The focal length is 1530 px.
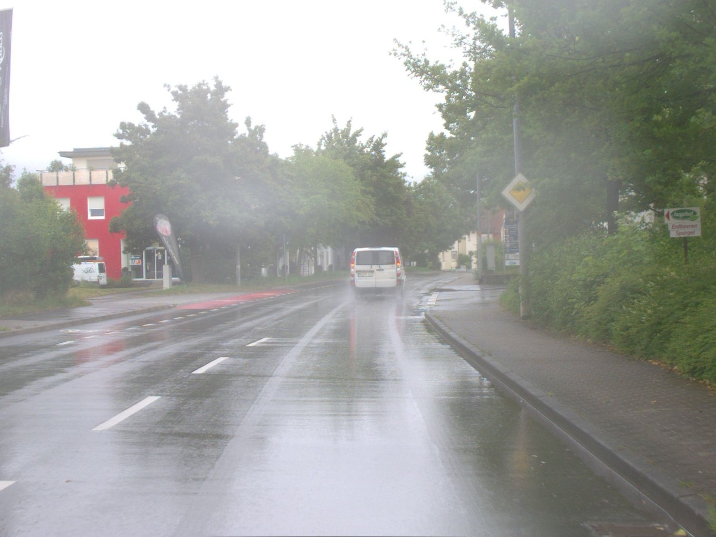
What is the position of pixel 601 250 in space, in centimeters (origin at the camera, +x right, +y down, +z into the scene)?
(424, -31, 2680)

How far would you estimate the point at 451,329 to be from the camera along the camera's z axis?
3062 centimetres

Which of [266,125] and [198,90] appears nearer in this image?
[198,90]

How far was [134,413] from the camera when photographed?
46.9 ft

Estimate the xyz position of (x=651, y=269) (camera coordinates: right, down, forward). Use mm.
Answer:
(4116, 13, 21611)

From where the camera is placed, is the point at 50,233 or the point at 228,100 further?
the point at 228,100

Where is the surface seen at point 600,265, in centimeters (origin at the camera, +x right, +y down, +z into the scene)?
(399, -6, 2536)

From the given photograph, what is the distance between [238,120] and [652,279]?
47.8 meters

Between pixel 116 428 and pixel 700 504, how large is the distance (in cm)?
613

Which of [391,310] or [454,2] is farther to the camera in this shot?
[391,310]

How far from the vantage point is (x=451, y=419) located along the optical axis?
31025mm

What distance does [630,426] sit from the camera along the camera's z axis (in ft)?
40.4

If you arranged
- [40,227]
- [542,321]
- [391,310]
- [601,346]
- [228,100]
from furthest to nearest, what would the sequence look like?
[228,100], [391,310], [40,227], [542,321], [601,346]

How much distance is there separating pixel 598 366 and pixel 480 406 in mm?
12308

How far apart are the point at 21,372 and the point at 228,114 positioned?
107 ft

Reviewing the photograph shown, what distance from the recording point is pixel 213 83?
2790 inches

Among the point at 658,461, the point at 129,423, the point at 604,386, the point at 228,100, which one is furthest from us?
the point at 228,100

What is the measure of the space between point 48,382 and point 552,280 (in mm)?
15008

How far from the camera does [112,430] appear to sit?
1318 cm

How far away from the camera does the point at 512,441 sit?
101ft

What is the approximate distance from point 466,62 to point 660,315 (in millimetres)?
15005

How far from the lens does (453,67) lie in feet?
109

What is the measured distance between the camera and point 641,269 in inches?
933
